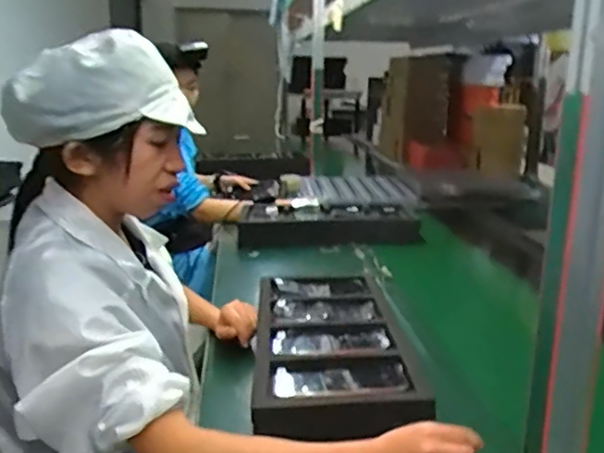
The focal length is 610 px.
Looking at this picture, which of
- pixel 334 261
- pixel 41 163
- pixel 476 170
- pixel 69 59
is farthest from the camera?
pixel 476 170

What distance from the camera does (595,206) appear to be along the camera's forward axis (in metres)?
0.526

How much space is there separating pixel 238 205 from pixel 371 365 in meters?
1.041

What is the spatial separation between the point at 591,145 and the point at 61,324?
0.556 meters

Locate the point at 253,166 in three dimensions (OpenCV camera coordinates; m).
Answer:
(-0.190, -0.237, 2.413)

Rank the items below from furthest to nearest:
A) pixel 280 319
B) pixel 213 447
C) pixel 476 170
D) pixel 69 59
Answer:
pixel 476 170 → pixel 280 319 → pixel 69 59 → pixel 213 447

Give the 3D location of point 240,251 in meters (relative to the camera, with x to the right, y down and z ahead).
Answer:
(-0.153, 0.064, 1.531)

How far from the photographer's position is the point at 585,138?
0.505 m

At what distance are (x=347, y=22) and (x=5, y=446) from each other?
160.7cm

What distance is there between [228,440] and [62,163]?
15.42 inches

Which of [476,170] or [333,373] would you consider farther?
[476,170]

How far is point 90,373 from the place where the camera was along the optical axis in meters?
0.646

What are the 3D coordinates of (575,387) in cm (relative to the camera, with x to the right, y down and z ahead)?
(26.4, 15.6, 57.2)

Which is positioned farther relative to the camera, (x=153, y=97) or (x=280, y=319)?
(x=280, y=319)

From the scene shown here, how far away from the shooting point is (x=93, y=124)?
0.731m

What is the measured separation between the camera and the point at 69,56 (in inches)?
27.61

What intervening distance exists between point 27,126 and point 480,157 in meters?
2.122

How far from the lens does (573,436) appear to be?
0.583 metres

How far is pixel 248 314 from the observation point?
0.945 meters

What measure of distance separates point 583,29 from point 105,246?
59.4 centimetres

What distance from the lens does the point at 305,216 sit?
176.1 cm

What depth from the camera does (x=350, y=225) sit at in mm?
1595
